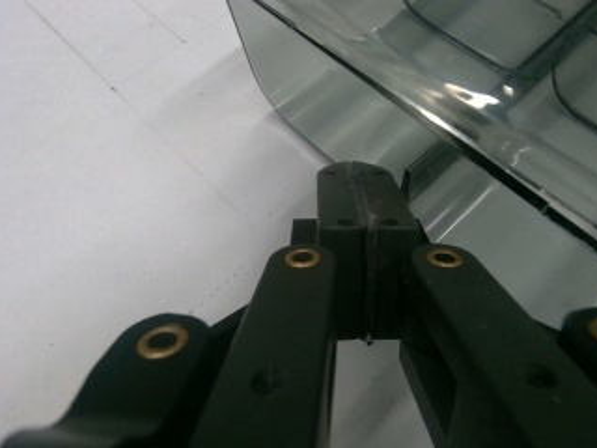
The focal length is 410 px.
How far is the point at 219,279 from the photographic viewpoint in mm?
109

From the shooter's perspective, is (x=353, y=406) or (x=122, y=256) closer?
(x=353, y=406)

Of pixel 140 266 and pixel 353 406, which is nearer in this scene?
pixel 353 406

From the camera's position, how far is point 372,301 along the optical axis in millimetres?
83

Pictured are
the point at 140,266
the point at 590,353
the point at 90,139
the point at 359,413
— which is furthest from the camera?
the point at 90,139

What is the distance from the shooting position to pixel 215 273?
0.361ft

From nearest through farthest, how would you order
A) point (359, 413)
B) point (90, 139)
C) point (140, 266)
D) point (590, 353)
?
1. point (590, 353)
2. point (359, 413)
3. point (140, 266)
4. point (90, 139)

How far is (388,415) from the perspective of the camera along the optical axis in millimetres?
90

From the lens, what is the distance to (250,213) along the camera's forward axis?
0.381 ft

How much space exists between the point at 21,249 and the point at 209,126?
0.065m

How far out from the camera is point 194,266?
0.367 feet

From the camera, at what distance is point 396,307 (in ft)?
0.271

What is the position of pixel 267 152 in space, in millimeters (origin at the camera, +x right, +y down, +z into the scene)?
(-9, -22, 124)

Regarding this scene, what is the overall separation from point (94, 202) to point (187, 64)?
5.8cm

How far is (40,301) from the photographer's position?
113 millimetres

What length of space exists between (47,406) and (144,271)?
0.038 metres

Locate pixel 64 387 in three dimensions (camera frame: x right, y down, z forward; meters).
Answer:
(-0.057, 0.040, 0.103)

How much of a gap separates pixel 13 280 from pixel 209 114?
73 millimetres

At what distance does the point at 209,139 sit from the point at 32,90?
7.1 cm

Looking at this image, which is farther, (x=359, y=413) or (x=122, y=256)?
(x=122, y=256)

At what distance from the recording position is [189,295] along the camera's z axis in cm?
10.8

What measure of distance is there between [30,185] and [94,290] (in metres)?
0.044

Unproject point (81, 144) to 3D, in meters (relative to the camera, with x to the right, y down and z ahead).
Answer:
(-0.070, -0.026, 0.135)
